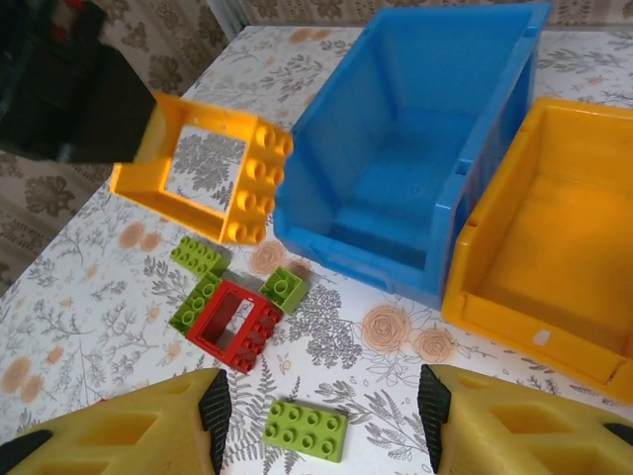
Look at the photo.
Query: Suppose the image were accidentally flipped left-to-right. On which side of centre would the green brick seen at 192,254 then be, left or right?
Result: Right
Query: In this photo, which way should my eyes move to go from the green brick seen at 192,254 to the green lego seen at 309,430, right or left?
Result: Right
